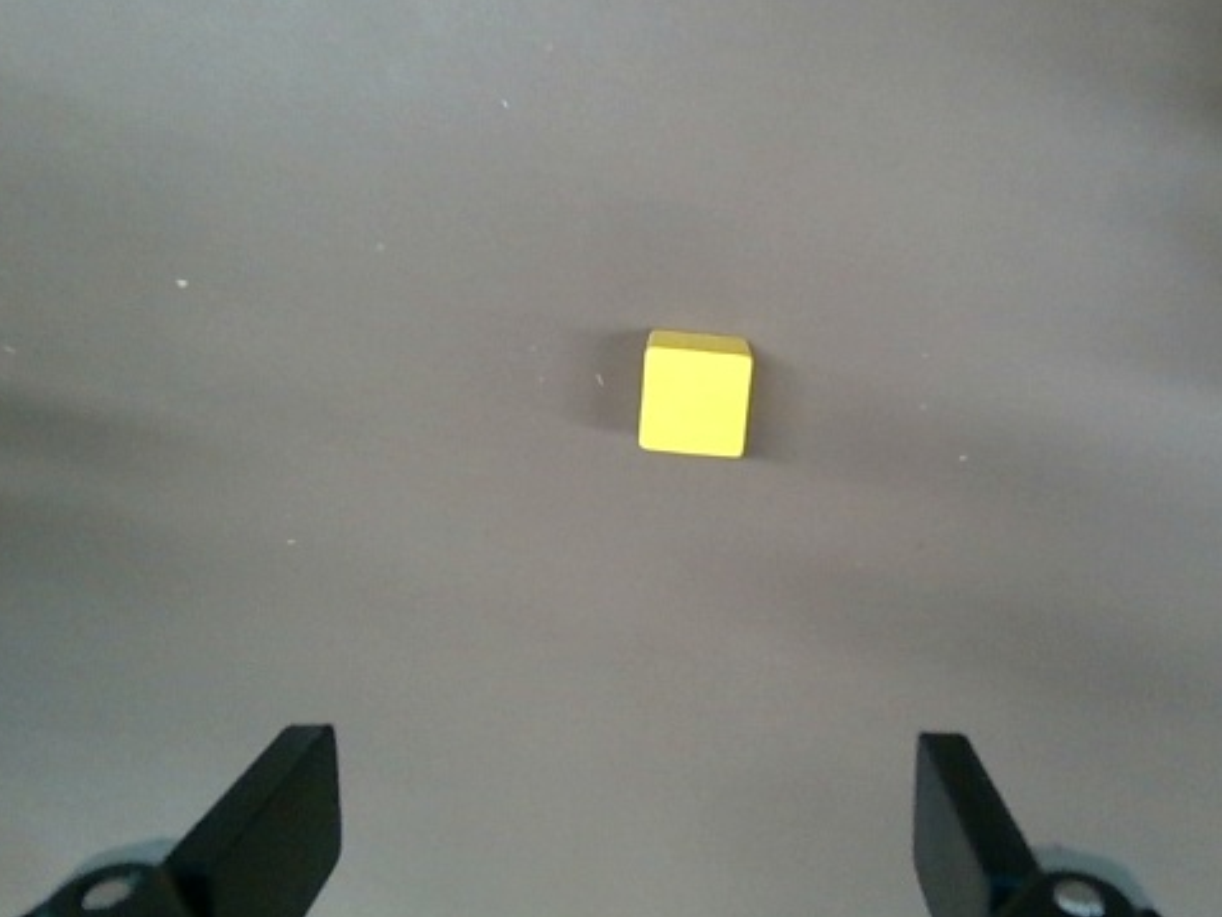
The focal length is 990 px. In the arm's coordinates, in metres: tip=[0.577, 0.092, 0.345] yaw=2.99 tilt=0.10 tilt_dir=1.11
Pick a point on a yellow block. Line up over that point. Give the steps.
Yellow block: pixel (698, 375)
Spot straight below the gripper: (690, 394)
Offset right in the picture ≈ 0.004 m
Offset up in the picture ≈ 0.009 m
Picture right, in the arm's axes = (cos(yaw), sin(yaw)) = (cos(2.99), sin(2.99)) = (-0.989, 0.151)
Picture up, in the arm's axes = (-sin(yaw), cos(yaw)) = (-0.151, -0.989)
Move = offset right · picture right + offset up · picture up = 0.004 · (-0.989, 0.151) + 0.009 · (-0.151, -0.989) = (-0.005, -0.008) m
New position = tip + move = (0.577, 0.092) + (-0.005, -0.008) = (0.572, 0.084) m
Length of the move = √((-0.005)² + (-0.008)²) = 0.009 m
Lined up already (within 0.02 m)? 0.009 < 0.02, so yes
